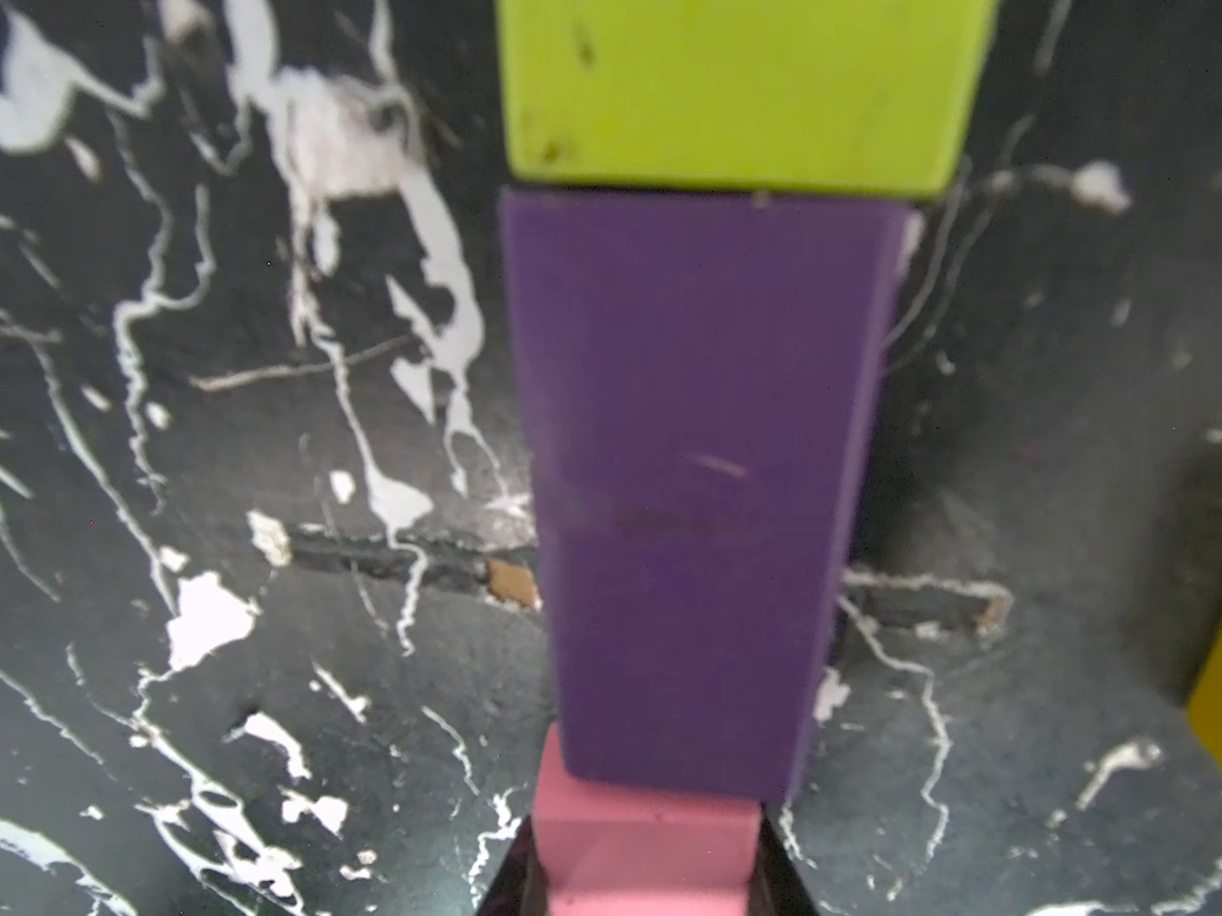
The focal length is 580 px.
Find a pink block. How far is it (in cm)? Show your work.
Position in the image: (644, 859)
Edges: (545, 874), (746, 900)
Size in the image = √((746 - 545)² + (900 - 874)²) = 203 px
Actual size ≈ 2.7 cm
Depth = focal length × actual size / size in the image = 580 × 2.7 / 203 = 7.7 cm
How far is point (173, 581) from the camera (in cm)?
8.4
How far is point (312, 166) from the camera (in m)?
0.057
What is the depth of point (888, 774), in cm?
8.5
